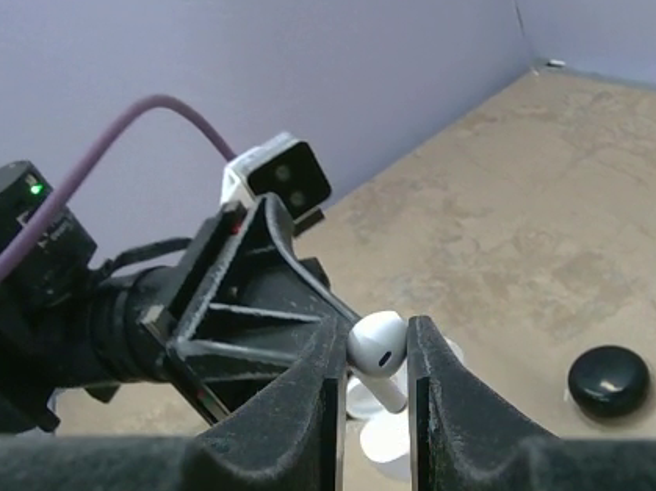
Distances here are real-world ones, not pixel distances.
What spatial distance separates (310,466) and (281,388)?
0.086 feet

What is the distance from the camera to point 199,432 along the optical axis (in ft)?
1.763

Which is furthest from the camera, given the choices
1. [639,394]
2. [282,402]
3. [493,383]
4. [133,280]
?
[493,383]

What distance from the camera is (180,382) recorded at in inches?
10.15

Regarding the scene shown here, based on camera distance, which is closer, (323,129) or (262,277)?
(262,277)

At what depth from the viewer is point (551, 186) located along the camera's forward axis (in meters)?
0.571

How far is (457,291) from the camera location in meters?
0.518

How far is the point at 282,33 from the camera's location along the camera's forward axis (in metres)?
0.708

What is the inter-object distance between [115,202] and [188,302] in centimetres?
47.5

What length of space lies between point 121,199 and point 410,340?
2.072ft

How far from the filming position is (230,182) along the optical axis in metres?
0.334

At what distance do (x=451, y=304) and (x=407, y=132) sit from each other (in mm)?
354

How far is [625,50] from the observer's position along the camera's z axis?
0.669 metres

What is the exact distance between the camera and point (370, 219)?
683mm

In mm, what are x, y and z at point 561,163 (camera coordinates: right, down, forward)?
(232, -82, 595)

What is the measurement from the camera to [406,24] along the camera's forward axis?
756 millimetres

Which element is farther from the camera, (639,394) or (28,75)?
(28,75)

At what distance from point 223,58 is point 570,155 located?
387 mm

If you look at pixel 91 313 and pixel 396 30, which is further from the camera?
pixel 396 30

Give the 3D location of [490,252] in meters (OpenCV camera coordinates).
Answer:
(0.145, 0.006, 0.537)

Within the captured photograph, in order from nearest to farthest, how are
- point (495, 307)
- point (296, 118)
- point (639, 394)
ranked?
point (639, 394) < point (495, 307) < point (296, 118)

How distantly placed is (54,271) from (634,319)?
35.8 centimetres

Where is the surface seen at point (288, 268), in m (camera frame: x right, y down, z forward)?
(-0.017, 0.010, 0.276)
